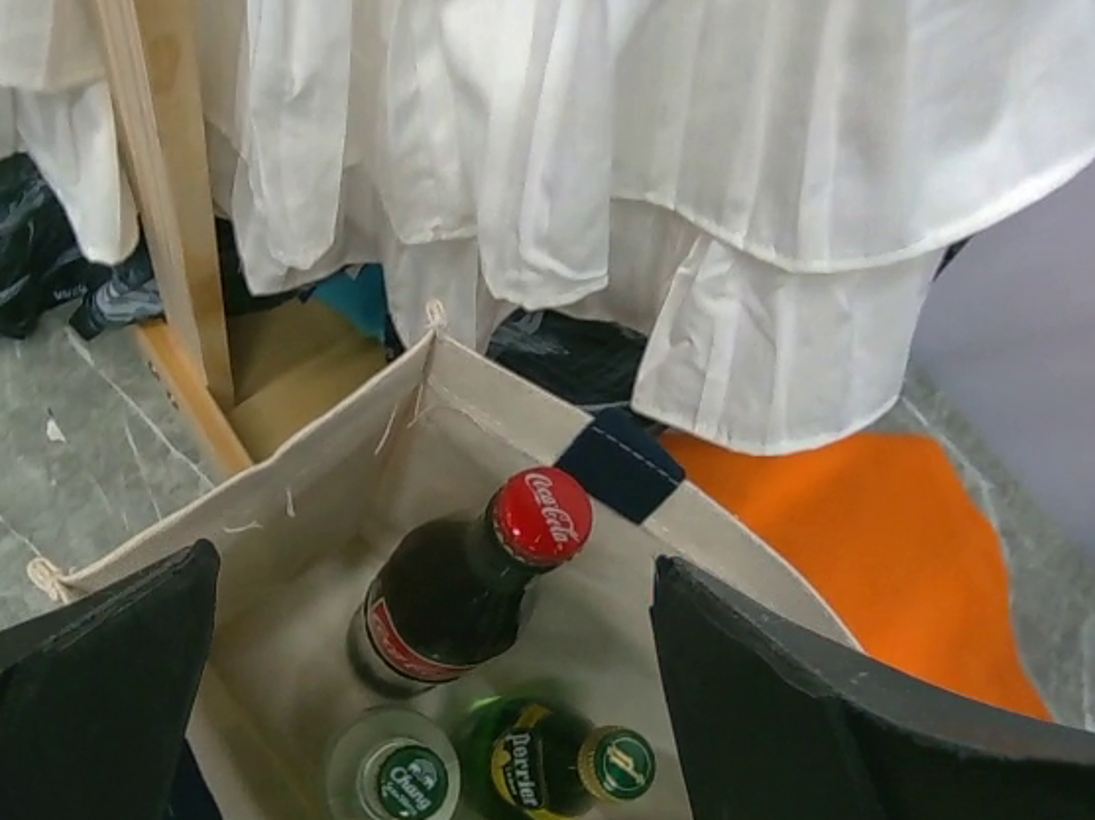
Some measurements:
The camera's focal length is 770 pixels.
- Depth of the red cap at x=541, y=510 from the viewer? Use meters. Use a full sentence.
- Relative to the camera, the red cap at x=541, y=510 sits at a depth of 0.210 m.
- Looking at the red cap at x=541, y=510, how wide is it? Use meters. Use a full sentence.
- The real-world width of the red cap at x=541, y=510 is close to 0.027 m.
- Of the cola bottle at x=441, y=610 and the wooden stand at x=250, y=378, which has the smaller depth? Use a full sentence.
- Of the wooden stand at x=250, y=378 and the cola bottle at x=441, y=610, the one nearer the lens is the cola bottle.
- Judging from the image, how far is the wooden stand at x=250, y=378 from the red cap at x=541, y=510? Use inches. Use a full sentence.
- The direct distance between the wooden stand at x=250, y=378 and the red cap at x=541, y=510 works out to 13.3 in.
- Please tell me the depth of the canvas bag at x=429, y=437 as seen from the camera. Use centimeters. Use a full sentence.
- The canvas bag at x=429, y=437 appears at a camera distance of 30.2 cm.
